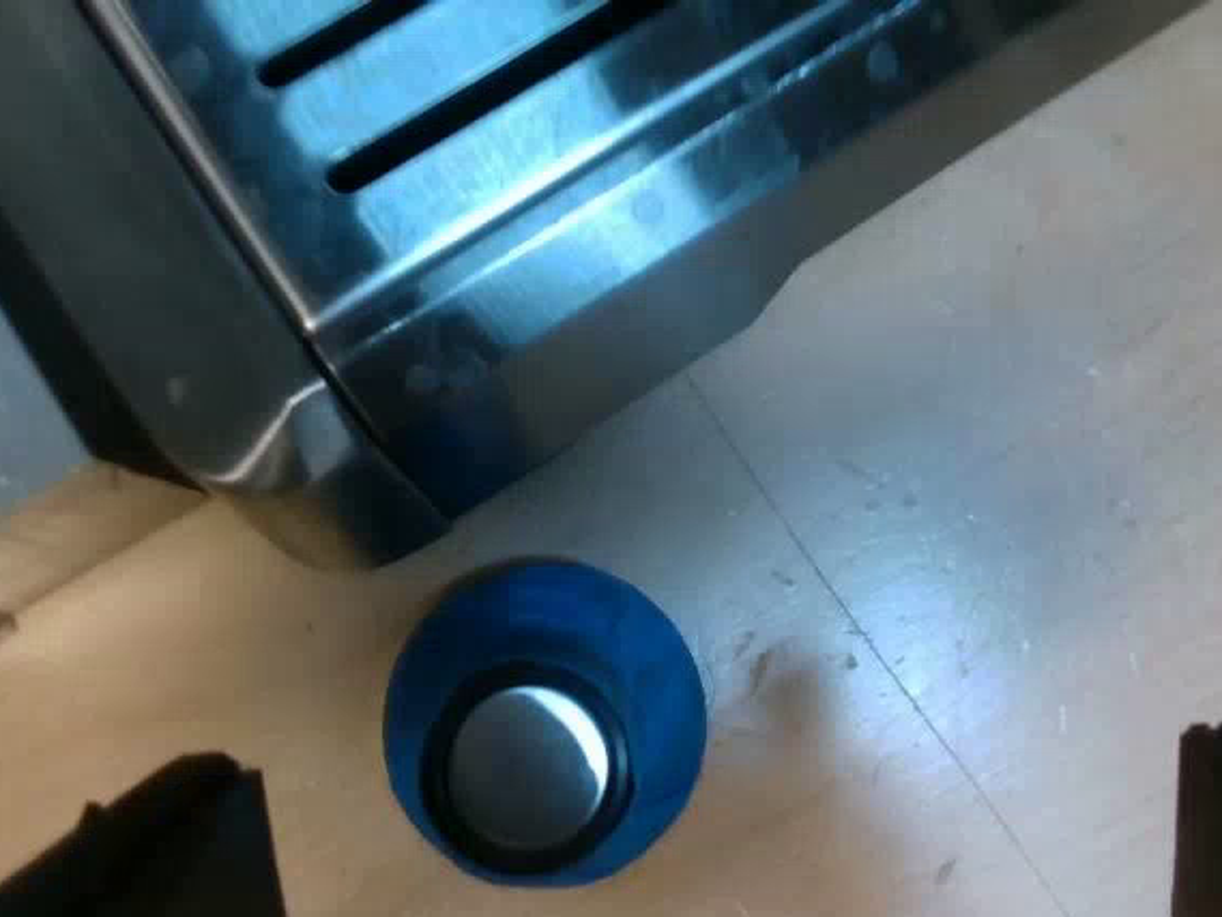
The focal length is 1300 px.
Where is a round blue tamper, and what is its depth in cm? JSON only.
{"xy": [544, 707], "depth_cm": 14.9}
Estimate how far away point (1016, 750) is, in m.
0.224
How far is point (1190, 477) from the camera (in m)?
0.230
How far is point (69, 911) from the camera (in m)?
0.087
